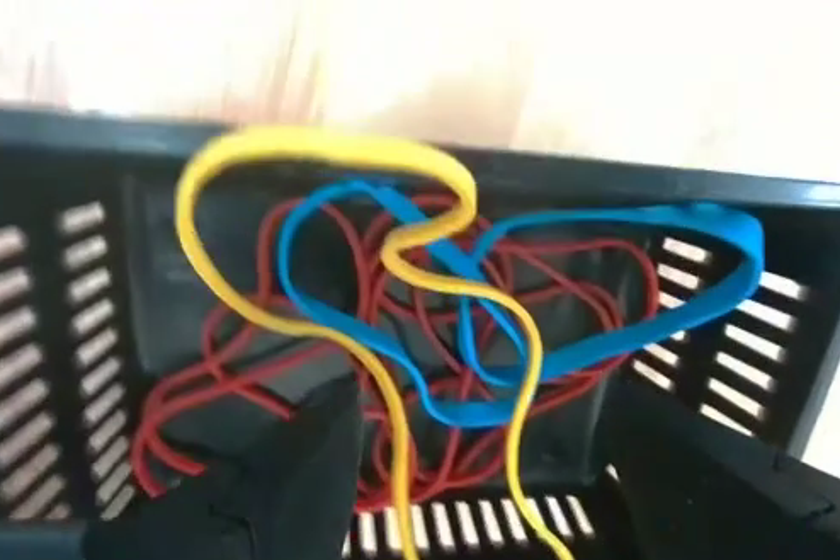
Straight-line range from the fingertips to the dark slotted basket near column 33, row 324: 8.4 cm.
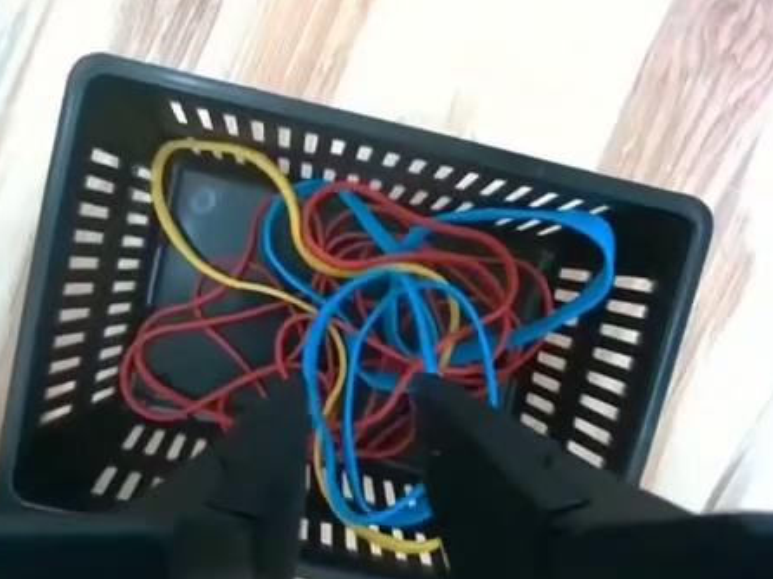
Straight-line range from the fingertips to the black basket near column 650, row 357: 7.9 cm.
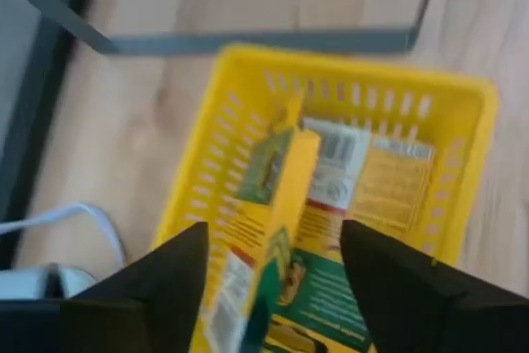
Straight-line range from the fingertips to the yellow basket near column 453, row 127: 8.2 cm.
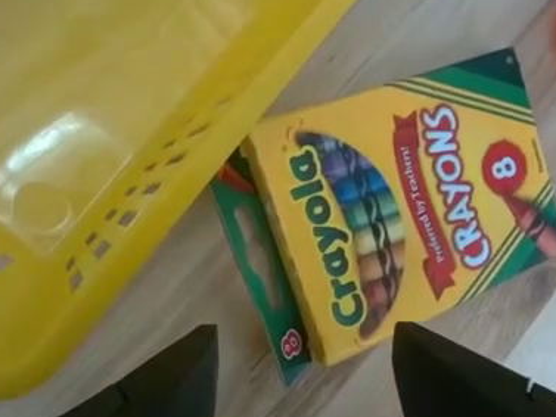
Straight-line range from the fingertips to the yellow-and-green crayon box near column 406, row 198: 5.4 cm.
